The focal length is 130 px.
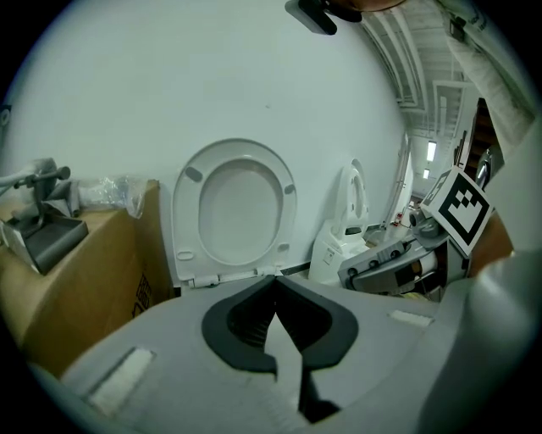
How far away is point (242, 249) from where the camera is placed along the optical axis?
1.227 feet

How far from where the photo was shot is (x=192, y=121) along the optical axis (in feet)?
1.187

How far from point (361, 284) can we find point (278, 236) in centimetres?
29.7

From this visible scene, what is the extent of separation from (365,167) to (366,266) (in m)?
1.306

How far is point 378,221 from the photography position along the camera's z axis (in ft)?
6.305

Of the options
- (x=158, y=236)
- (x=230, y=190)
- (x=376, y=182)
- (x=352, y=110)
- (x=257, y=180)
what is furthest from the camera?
(x=376, y=182)

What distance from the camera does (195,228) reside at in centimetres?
27.7

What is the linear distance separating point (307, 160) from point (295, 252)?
64.3 centimetres

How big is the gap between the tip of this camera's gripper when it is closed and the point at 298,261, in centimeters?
96.8

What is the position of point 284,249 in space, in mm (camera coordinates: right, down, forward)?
(45, 123, 440)

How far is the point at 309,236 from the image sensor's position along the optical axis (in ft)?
3.057

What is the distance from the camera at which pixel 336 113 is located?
2.134 feet

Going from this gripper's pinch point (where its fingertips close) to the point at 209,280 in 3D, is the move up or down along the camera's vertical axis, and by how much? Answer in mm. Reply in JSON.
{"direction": "down", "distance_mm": 141}

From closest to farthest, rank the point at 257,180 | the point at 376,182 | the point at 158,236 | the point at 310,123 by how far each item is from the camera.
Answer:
the point at 257,180
the point at 158,236
the point at 310,123
the point at 376,182

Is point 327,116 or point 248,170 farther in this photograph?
point 327,116

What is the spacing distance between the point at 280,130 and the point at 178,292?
3.306 feet

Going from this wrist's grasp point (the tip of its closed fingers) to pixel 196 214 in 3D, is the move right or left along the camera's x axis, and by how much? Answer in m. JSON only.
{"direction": "left", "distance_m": 0.185}

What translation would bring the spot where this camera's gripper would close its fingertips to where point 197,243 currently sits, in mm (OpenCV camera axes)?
(-194, 19, 178)

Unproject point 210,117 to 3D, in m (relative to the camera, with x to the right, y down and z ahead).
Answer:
(-0.234, -0.371, 0.386)

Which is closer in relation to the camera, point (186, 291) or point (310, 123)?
point (186, 291)

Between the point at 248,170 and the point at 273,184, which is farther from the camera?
the point at 273,184

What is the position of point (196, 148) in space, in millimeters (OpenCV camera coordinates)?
(-283, -249, 408)

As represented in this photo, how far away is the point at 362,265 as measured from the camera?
0.136 m

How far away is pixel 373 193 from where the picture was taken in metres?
1.354

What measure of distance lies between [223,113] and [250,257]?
1.791 feet

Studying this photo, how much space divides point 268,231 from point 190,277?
0.874 feet

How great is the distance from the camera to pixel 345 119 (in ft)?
2.313
